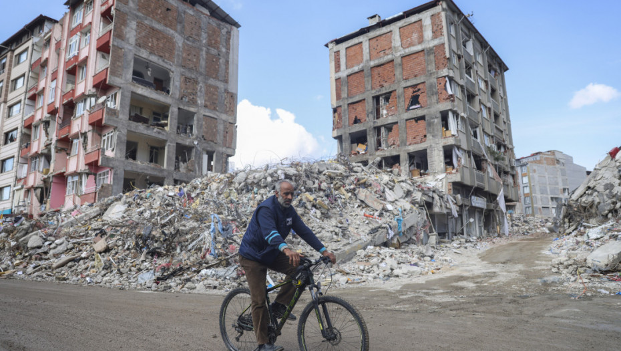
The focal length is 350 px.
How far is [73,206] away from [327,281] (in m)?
19.7

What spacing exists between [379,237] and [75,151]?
2376 cm

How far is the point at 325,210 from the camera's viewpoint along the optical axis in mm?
13852

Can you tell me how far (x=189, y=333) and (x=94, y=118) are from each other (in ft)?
79.4

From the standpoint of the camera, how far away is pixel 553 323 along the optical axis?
458 centimetres

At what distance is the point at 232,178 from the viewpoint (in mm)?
16031

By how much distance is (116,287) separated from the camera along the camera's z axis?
9289 mm

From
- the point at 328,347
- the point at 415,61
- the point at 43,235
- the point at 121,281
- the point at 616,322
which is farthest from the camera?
the point at 415,61

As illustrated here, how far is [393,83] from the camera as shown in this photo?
29.4m

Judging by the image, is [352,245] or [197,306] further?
[352,245]

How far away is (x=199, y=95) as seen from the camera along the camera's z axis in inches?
1134

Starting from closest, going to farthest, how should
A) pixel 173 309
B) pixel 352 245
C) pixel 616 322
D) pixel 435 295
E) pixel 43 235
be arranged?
pixel 616 322 < pixel 173 309 < pixel 435 295 < pixel 352 245 < pixel 43 235

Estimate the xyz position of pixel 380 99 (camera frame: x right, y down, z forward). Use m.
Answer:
(5.99, -6.48, 30.14)

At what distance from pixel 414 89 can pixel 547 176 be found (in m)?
48.2

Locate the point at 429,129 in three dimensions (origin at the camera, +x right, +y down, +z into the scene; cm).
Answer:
(914, -353, 2694)

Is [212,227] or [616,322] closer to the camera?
[616,322]

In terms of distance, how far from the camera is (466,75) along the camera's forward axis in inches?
1166

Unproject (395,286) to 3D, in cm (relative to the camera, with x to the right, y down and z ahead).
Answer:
(211, 275, 872)

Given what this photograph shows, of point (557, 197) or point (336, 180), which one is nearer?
point (336, 180)

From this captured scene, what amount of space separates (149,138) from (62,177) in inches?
335

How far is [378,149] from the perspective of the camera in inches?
1163

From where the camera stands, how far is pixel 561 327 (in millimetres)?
4340

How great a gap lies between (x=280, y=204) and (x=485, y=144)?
31.3m
